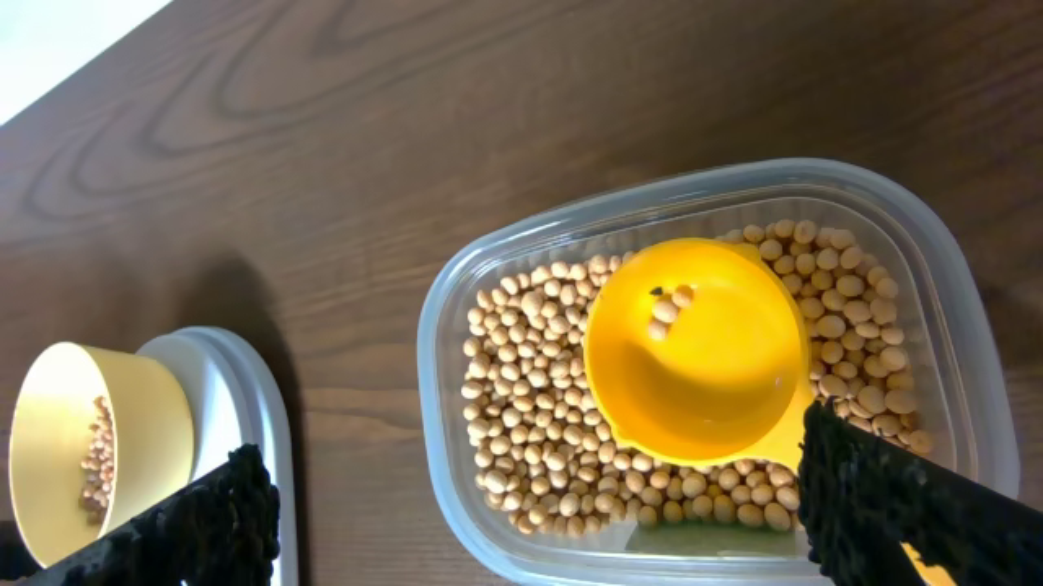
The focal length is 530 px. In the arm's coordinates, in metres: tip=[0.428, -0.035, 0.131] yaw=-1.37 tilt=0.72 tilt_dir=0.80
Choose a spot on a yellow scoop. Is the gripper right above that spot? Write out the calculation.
Yellow scoop: pixel (693, 352)
Going straight down, the gripper lands at: (625, 436)
Offset right in the picture ≈ 0.019 m
Offset up in the picture ≈ 0.026 m
Picture right, in the arm's axes = (cos(yaw), sin(yaw)) = (cos(-1.37), sin(-1.37)) = (0.199, -0.980)
Picture up, in the arm's axes = (-sin(yaw), cos(yaw)) = (0.980, 0.199)
Move = offset right * picture right + offset up * picture up = 0.019 * (0.199, -0.980) + 0.026 * (0.980, 0.199) = (0.029, -0.013) m
Goal = tip + move = (0.428, -0.035) + (0.029, -0.013) = (0.457, -0.048) m
Length of the move = sqrt(0.029^2 + (-0.013)^2) = 0.032 m
Lined up (within 0.02 m)? 0.032 >= 0.02, so no
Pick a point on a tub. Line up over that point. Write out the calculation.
Tub: pixel (448, 310)
Going straight down, the gripper lands at: (625, 436)
Offset right in the picture ≈ -0.062 m
Offset up in the picture ≈ 0.041 m
Picture right, in the arm's axes = (cos(yaw), sin(yaw)) = (cos(-1.37), sin(-1.37)) = (0.199, -0.980)
Picture up, in the arm's axes = (-sin(yaw), cos(yaw)) = (0.980, 0.199)
Move = offset right * picture right + offset up * picture up = -0.062 * (0.199, -0.980) + 0.041 * (0.980, 0.199) = (0.028, 0.069) m
Goal = tip + move = (0.428, -0.035) + (0.028, 0.069) = (0.456, 0.034) m
Length of the move = sqrt(0.028^2 + 0.069^2) = 0.074 m
Lined up already (within 0.02 m)? 0.074 >= 0.02, so no
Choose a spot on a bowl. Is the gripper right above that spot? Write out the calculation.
Bowl: pixel (67, 456)
Going straight down, the gripper lands at: (625, 436)
Offset right in the picture ≈ -0.345 m
Offset up in the picture ≈ -0.035 m
Picture right, in the arm's axes = (cos(yaw), sin(yaw)) = (cos(-1.37), sin(-1.37)) = (0.199, -0.980)
Picture up, in the arm's axes = (-sin(yaw), cos(yaw)) = (0.980, 0.199)
Move = offset right * picture right + offset up * picture up = -0.345 * (0.199, -0.980) + (-0.035) * (0.980, 0.199) = (-0.103, 0.331) m
Goal = tip + move = (0.428, -0.035) + (-0.103, 0.331) = (0.325, 0.296) m
Length of the move = sqrt((-0.103)^2 + 0.331^2) = 0.347 m
Lined up (within 0.02 m)? 0.347 >= 0.02, so no
